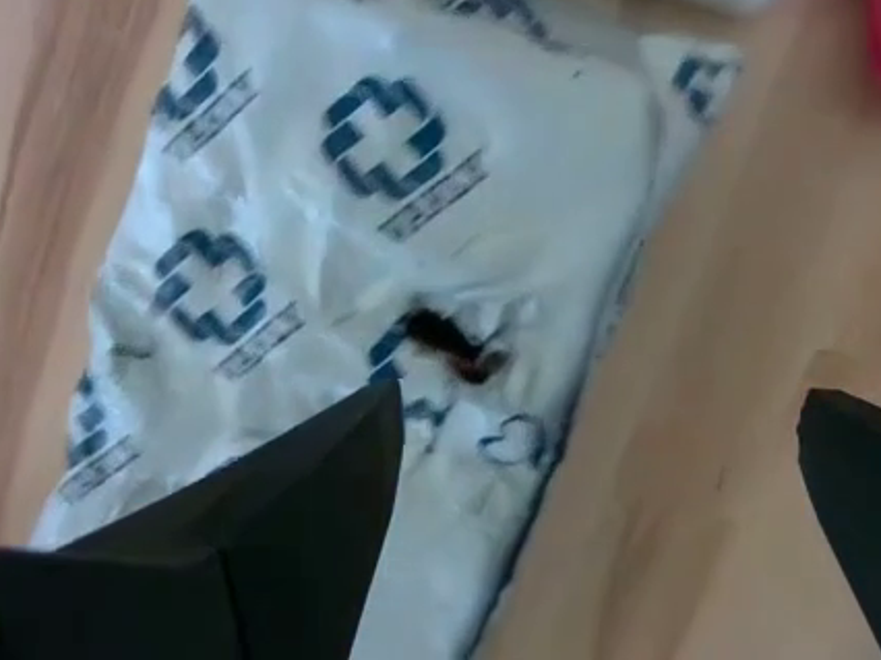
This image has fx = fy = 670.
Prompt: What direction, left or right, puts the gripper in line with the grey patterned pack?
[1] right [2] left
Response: [2]

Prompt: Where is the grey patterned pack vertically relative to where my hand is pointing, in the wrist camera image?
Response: up 0.5 in

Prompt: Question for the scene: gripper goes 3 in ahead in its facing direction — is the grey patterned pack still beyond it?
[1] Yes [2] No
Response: [2]

